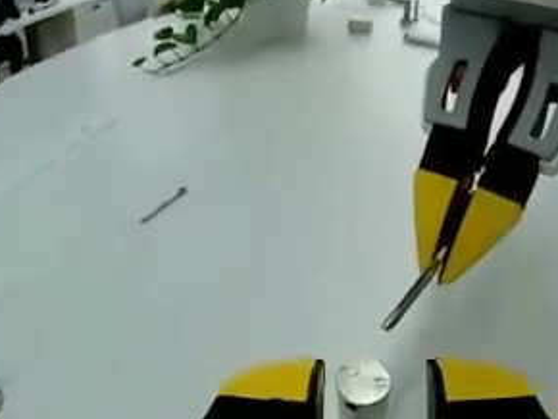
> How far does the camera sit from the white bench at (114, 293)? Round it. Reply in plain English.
From the lens, the white bench at (114, 293) is about 27 centimeters away.
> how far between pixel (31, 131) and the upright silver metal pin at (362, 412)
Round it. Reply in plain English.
distance from pixel (31, 131) to the upright silver metal pin at (362, 412) is roughly 58 centimeters
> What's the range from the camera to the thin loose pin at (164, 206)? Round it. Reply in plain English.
The depth of the thin loose pin at (164, 206) is 34 centimeters.
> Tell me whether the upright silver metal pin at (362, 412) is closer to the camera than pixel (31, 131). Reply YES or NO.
YES
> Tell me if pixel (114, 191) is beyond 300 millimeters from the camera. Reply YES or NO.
YES
